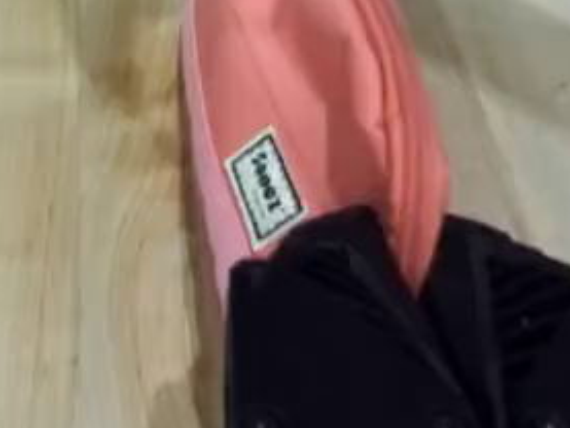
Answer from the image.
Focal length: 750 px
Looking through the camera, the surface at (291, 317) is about 6.0 inches away.
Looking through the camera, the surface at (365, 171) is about 7.5 inches away.
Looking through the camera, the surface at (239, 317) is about 5.9 inches away.
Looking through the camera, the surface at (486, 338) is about 6.1 inches away.
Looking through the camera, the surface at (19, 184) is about 11.4 inches away.
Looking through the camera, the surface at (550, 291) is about 6.7 inches away.
